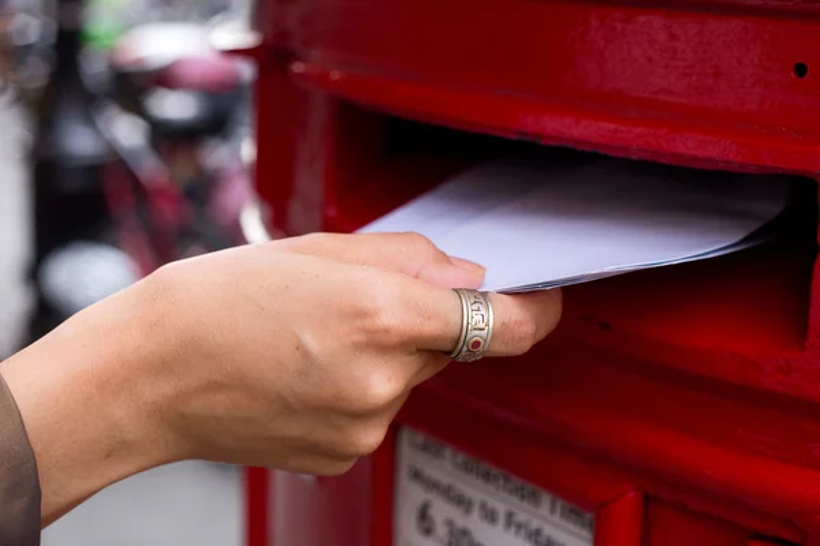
How far back from the lens is the silver ring?
The silver ring is at a depth of 19.7 inches.

Depth reading at the white envelope?
From the viewpoint of this photo, the white envelope is 21.5 inches away.

Does the camera see the spot at pixel (347, 149) from a shorter distance than the spot at pixel (690, 376)?
no

Find the distance between the spot at pixel (319, 432) and the camera.
Looking through the camera, the spot at pixel (319, 432) is about 20.5 inches away.

Does the spot at pixel (659, 195) fall at a range of less than 10 inches from the camera?
no

